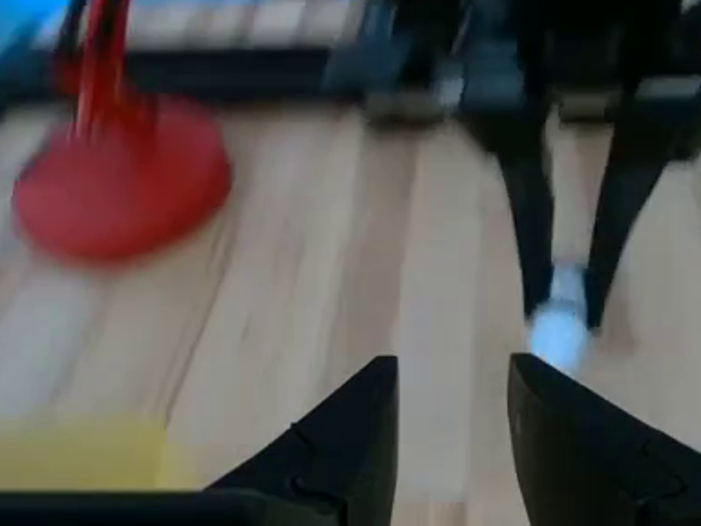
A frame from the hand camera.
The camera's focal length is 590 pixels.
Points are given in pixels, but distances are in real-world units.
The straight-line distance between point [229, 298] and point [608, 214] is 239 mm.
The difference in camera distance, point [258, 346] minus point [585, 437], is 267 mm.
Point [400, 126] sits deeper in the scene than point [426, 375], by 136 mm.
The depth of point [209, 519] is 36 mm.
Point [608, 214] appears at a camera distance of 187 mm.
